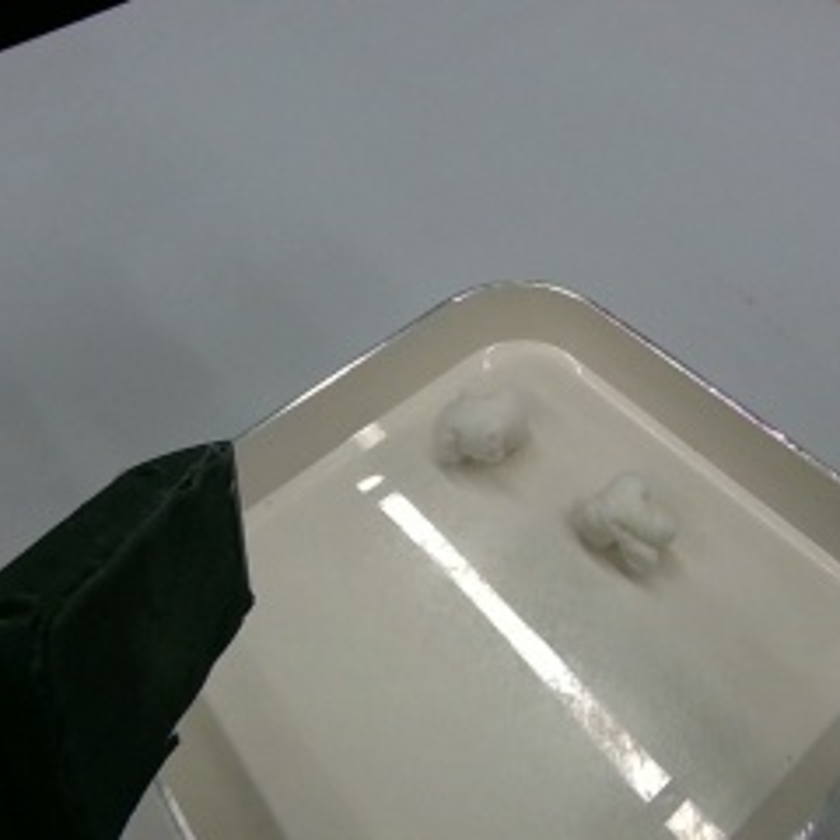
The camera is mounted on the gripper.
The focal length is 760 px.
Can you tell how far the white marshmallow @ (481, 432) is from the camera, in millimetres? about 189 millimetres
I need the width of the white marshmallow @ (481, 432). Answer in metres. about 0.02 metres
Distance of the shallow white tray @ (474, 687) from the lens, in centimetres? about 17 centimetres
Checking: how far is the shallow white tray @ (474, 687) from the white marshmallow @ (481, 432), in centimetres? about 6 centimetres
